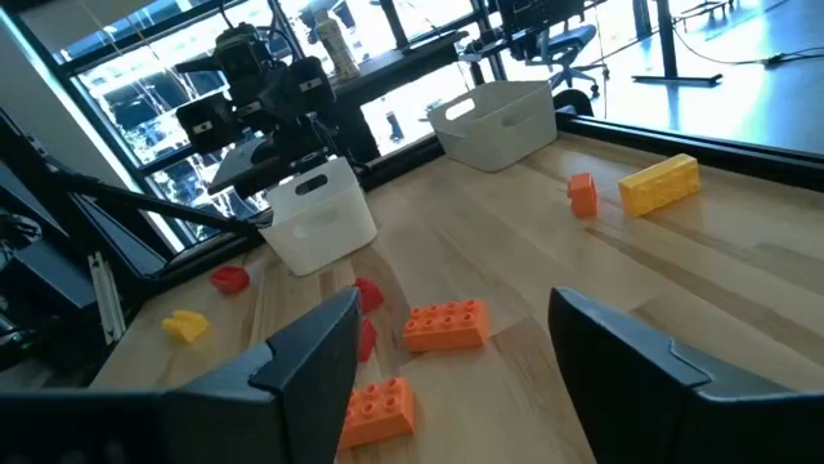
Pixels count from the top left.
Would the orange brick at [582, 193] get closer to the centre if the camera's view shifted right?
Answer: Yes
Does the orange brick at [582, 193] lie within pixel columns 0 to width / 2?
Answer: No
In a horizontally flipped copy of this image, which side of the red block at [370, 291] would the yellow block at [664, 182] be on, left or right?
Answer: Left
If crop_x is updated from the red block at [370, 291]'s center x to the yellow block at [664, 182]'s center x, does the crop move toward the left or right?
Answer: Right
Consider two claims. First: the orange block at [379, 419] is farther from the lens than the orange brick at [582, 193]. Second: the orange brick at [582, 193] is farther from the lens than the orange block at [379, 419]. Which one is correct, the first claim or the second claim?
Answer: The second claim
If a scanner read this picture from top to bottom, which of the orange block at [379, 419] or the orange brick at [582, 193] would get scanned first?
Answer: The orange brick
